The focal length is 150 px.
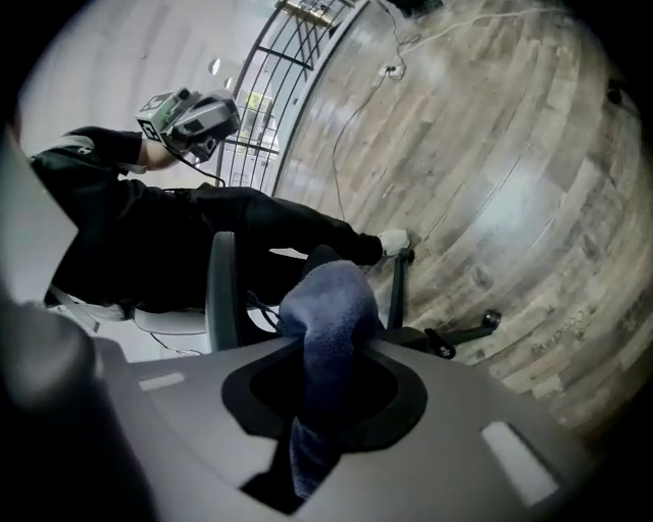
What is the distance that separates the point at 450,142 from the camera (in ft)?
1.43

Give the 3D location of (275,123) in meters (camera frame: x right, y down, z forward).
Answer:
(-0.935, -2.365, 2.022)

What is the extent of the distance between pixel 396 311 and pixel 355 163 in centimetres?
91.3

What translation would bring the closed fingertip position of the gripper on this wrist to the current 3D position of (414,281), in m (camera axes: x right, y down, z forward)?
(0.372, 0.033, 0.512)

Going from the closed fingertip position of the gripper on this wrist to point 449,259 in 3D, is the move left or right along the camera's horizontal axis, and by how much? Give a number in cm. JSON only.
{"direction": "right", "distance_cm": 45.3}

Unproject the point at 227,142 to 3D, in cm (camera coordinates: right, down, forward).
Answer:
(-179.5, -208.0, 196.1)

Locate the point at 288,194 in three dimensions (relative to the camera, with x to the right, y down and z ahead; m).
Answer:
(-0.594, -0.951, 2.009)

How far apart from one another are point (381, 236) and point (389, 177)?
1.045 feet

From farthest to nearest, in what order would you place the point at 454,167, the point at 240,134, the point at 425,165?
1. the point at 240,134
2. the point at 425,165
3. the point at 454,167

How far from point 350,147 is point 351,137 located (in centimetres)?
8.7

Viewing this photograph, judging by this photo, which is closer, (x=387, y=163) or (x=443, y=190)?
(x=443, y=190)

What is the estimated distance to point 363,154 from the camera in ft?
2.75

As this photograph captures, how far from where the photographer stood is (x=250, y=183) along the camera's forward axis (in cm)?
267.1

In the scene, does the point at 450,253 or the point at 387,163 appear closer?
the point at 450,253

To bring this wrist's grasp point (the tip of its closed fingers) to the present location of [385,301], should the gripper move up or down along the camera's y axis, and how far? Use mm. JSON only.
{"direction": "down", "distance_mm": 147}

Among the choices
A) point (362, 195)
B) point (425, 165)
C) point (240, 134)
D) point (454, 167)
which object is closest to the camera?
point (454, 167)

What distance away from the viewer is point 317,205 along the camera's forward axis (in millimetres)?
1318

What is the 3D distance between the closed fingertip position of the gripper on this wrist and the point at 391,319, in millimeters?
489

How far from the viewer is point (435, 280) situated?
54.4 cm

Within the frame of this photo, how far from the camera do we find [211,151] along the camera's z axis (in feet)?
0.73

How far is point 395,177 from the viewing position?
67.8cm

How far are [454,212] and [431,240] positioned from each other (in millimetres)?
141

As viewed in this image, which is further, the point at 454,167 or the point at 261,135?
the point at 261,135

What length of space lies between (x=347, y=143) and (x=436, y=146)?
0.69 m

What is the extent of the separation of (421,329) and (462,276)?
0.28 meters

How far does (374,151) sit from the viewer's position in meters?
0.77

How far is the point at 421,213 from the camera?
0.58 m
